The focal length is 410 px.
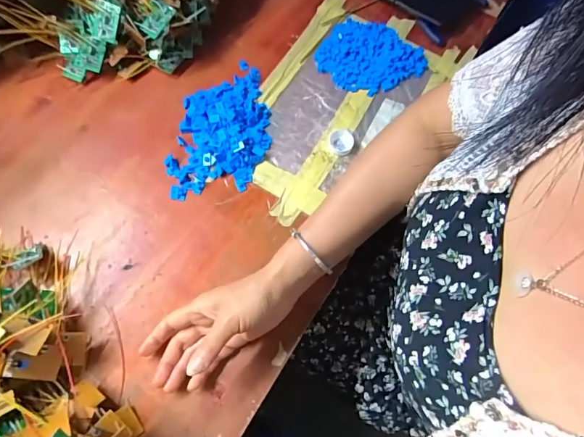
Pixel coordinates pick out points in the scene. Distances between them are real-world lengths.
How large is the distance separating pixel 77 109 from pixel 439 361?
1.720 ft

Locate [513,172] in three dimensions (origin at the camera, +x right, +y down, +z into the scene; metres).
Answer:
(0.138, -0.029, 0.258)

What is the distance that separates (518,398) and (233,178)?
0.37 m

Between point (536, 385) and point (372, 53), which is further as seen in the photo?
point (372, 53)

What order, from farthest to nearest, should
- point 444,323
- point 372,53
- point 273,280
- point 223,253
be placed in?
point 372,53 → point 223,253 → point 273,280 → point 444,323

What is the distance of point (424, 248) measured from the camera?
32.6 centimetres

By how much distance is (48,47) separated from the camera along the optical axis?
1.834 ft

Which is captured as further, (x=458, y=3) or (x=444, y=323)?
(x=458, y=3)

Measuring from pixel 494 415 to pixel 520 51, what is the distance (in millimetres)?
262

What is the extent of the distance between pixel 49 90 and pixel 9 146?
0.303ft

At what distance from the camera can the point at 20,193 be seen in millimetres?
490

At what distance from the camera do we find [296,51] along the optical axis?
0.59 meters

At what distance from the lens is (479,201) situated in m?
0.28

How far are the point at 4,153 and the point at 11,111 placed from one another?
66 mm

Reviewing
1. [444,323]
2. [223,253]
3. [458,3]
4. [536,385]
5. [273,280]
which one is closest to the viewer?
[536,385]

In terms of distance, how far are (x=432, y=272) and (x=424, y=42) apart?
17.91 inches

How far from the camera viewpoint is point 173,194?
0.49 meters

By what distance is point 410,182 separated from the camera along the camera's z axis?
0.41m

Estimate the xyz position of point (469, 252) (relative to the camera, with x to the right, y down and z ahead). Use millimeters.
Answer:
(127, 24, 295)

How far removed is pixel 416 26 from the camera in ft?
2.09

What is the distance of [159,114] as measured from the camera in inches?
21.15

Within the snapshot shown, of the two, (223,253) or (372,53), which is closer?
(223,253)

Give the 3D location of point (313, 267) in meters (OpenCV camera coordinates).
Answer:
(0.021, 0.048, 0.404)
